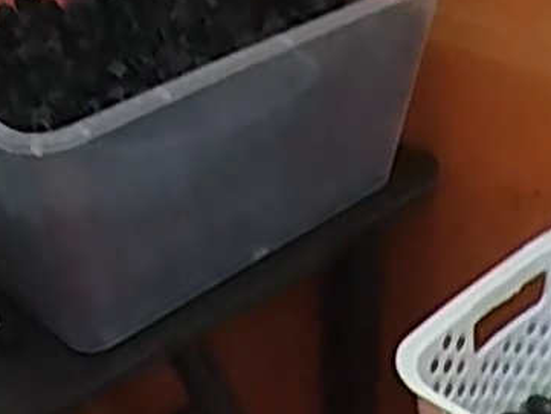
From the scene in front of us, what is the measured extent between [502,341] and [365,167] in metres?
0.13

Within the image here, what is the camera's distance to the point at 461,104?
618 millimetres

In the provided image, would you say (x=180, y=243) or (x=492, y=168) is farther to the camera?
(x=492, y=168)

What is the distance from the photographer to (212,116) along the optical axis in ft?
1.49

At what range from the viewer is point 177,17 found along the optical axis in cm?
65.4

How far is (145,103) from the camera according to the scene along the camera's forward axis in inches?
16.05

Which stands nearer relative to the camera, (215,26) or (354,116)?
(354,116)

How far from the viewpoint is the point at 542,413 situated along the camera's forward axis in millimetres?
555

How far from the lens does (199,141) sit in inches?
18.13

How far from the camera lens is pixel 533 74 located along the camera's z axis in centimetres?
61.1

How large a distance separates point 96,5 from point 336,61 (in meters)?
0.26

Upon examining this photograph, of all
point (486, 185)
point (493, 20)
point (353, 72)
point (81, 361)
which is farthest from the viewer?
point (486, 185)

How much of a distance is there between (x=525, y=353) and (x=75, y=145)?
302 millimetres

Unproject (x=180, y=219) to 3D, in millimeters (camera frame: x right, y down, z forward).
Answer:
(-49, 6, 487)

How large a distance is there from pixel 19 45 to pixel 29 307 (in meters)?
0.21

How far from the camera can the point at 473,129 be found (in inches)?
24.73

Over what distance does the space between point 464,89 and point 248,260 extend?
0.606 ft

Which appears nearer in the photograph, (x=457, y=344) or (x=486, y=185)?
(x=457, y=344)

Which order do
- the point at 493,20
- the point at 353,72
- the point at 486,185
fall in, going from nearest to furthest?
the point at 353,72
the point at 493,20
the point at 486,185

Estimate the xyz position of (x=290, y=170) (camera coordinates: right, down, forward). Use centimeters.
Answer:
(0.8, -2.1, 54.2)

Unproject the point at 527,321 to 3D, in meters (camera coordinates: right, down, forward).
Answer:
(0.141, 0.065, 0.548)

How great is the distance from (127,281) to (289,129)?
0.398 feet

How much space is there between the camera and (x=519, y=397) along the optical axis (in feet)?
1.84
